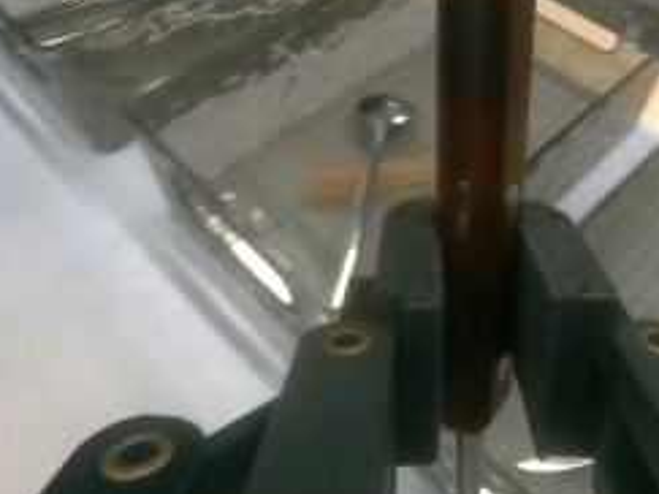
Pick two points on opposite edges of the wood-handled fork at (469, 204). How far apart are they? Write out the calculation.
Real span ≈ 1.3 cm
Edges: (438, 204), (522, 205)
Span in pixels = √((522 − 438)² + (205 − 204)²) = 84 px
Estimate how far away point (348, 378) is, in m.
0.062
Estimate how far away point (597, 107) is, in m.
0.280
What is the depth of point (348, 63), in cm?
36.8
